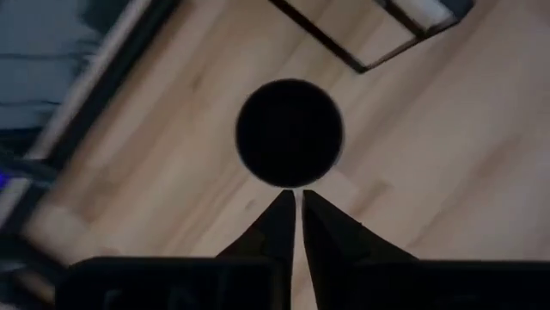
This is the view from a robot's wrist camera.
Prompt: the depth at pixel <238, 77>? Tell me briefly.
Response: By my estimate, pixel <238, 77> is 30.8 cm from the camera.

Prompt: how far is it pixel <400, 175> to pixel <39, 91>
Use a full sentence.
Response: The vector from pixel <400, 175> to pixel <39, 91> has a length of 41.7 cm.

Prompt: what depth is pixel <383, 70> at
Tell me briefly.
Response: Measured from the camera, pixel <383, 70> is 30.5 cm away.

Prompt: Does pixel <39, 91> fall at a range of less than 48 cm from the camera?
Response: yes

Prompt: At what distance from the camera does pixel <132, 71> appear? Use a full sentence.
Response: Seen from the camera, pixel <132, 71> lies at a depth of 30.9 cm.

